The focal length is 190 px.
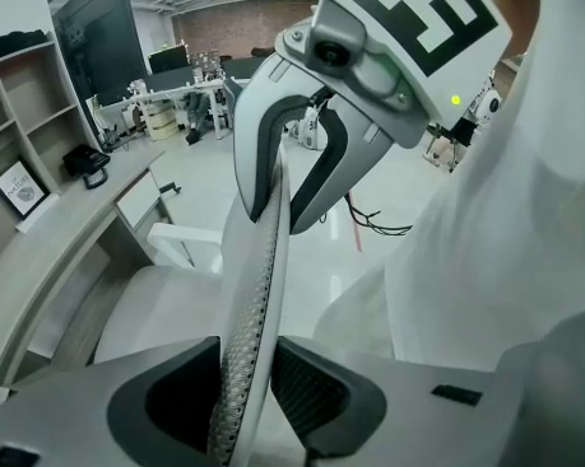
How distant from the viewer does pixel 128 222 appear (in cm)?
50.9

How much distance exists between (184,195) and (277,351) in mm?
1774

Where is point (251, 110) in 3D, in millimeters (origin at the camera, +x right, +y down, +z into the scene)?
(-21, -74, 102)

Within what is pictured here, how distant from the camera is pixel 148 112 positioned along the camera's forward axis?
2118 mm

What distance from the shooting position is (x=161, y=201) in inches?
27.45

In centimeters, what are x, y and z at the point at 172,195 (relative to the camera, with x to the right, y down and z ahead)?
(-107.9, -36.7, 152.0)

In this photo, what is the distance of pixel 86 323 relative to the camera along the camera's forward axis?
1.557ft

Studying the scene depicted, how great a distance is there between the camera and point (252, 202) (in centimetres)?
13.1

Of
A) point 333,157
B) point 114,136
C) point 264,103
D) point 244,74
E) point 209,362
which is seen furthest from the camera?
point 244,74

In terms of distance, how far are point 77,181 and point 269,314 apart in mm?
912

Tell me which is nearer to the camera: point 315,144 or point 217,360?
point 217,360

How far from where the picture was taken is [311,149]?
2211mm

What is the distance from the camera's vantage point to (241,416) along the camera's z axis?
6.4 centimetres

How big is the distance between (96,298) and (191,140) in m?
2.42

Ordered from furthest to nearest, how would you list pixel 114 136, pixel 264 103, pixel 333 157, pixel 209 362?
pixel 114 136, pixel 333 157, pixel 264 103, pixel 209 362

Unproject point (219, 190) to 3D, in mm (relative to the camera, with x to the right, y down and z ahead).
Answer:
(-638, -397, 1614)

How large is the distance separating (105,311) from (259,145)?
0.96 m

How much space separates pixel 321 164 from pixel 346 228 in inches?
51.81

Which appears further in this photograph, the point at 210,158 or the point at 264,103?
the point at 210,158

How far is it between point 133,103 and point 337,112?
3.68 metres

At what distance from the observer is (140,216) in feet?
1.87

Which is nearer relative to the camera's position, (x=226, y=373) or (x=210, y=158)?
(x=226, y=373)

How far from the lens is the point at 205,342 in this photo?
8.6cm
